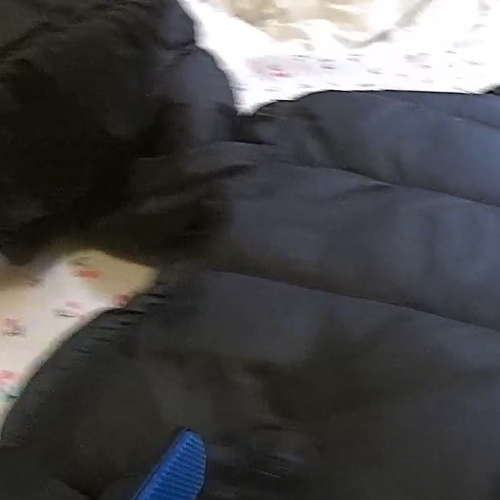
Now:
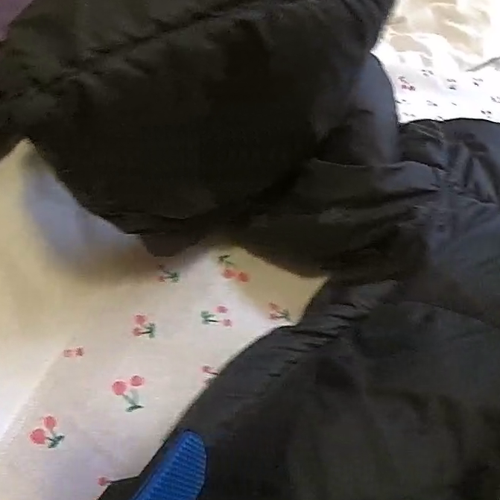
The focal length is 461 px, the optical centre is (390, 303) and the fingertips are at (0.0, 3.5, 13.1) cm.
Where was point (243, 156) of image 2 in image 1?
[55, 168]
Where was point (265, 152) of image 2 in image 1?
[75, 161]
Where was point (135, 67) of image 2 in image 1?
out of view
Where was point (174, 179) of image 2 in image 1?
[3, 199]
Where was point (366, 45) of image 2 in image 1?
[148, 47]
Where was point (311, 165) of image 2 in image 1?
[134, 163]
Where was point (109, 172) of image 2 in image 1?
out of view
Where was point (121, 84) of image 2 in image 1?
out of view
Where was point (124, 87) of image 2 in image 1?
out of view
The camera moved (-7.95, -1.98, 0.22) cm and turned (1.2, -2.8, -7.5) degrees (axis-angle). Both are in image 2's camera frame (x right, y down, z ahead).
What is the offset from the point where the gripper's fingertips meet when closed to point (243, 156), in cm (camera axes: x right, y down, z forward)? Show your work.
Match in image 1: (55, 168)
Lens distortion: too large to triangulate
Estimated depth ≈ 17.4 cm
Right of the camera ≈ -6.0 cm
Down from the camera ≈ -6.0 cm
Offset = (right, down, depth) − fingertips = (-6.0, -6.0, 17.4) − (0.0, 3.5, 13.1) = (-6.0, -9.5, 4.3) cm
Between the fingers? no
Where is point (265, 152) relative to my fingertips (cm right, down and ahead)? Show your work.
Match in image 1: (75, 161)
Lens distortion: too large to triangulate
Estimated depth ≈ 18.1 cm
Right of the camera ≈ -5.2 cm
Down from the camera ≈ -6.3 cm
Offset = (right, down, depth) − fingertips = (-5.2, -6.3, 18.1) − (0.0, 3.5, 13.1) = (-5.2, -9.8, 5.0) cm
Between the fingers? no
